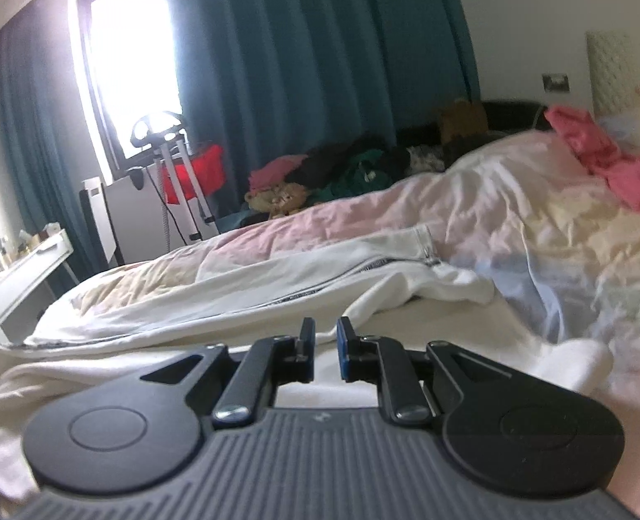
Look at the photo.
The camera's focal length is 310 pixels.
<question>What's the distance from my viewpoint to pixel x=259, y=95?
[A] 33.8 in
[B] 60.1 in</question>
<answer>B</answer>
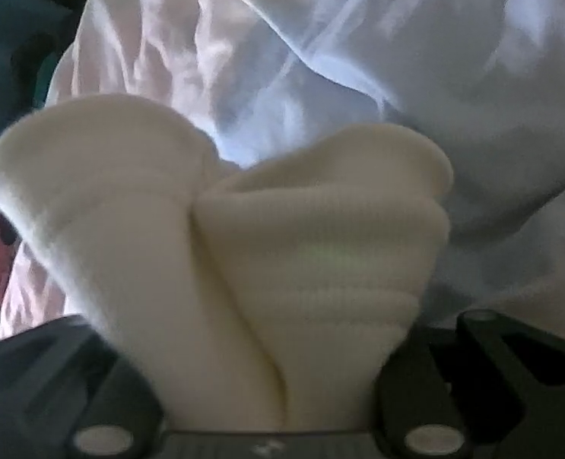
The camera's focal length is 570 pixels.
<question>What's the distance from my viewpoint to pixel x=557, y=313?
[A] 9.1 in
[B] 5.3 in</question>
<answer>B</answer>
